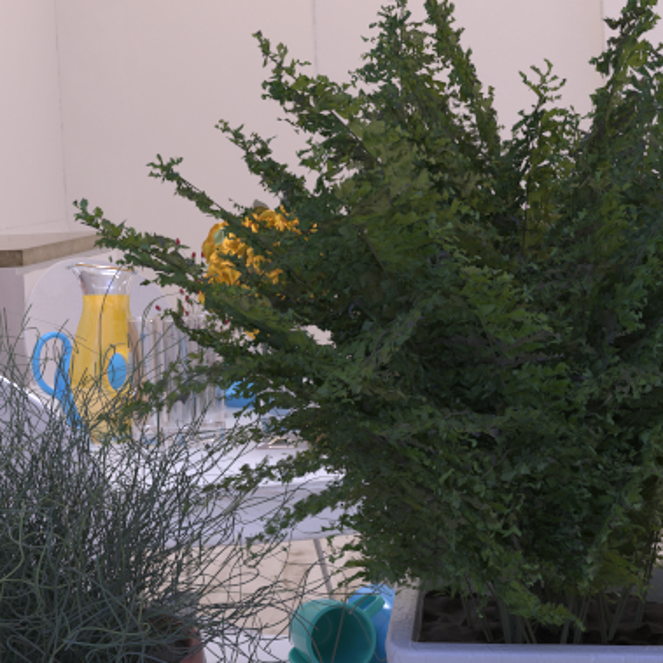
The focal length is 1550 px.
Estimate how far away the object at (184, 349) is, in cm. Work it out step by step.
Endpoints: (166, 245), (188, 424)
True span ≈ 28.7 cm
Span in pixels = √((188 - 166)² + (424 - 245)²) = 180 px
Distance from the camera = focal length · true span / span in pixels = 1550 · 28.7 / 180 = 247.1 cm
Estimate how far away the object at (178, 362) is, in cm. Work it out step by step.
Endpoints: (151, 304), (150, 445)
True span ≈ 20.4 cm
Span in pixels = √((151 - 150)² + (445 - 304)²) = 141 px
Distance from the camera = focal length · true span / span in pixels = 1550 · 20.4 / 141 = 224.3 cm
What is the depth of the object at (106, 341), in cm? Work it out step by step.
Endpoints: (106, 264), (100, 439)
True span ≈ 26.0 cm
Span in pixels = √((106 - 100)² + (439 - 264)²) = 175 px
Distance from the camera = focal length · true span / span in pixels = 1550 · 26.0 / 175 = 230.3 cm
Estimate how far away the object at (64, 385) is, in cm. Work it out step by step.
Endpoints: (35, 344), (127, 383)
True span ≈ 16.0 cm
Span in pixels = √((127 - 35)² + (383 - 344)²) = 100 px
Distance from the camera = focal length · true span / span in pixels = 1550 · 16.0 / 100 = 248.0 cm
